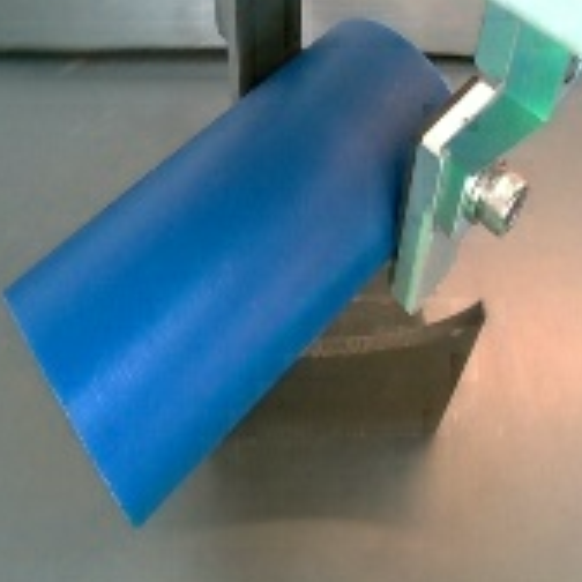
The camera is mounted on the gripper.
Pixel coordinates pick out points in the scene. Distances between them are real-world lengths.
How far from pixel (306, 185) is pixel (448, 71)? They're about 12.8 inches apart.
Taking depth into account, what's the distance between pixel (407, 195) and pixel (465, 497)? Around 6.7 inches, point to point.
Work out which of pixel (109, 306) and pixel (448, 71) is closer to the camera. That would be pixel (109, 306).
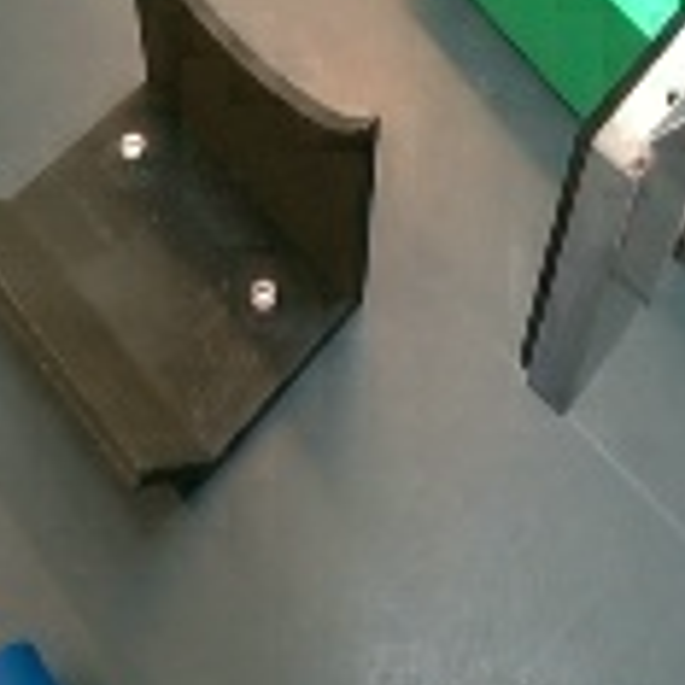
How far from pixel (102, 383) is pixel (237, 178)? They're about 3.7 inches apart.
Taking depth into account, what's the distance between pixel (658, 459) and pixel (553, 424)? Around 1.5 inches, point to point.
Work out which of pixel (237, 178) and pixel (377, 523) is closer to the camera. That would be pixel (377, 523).
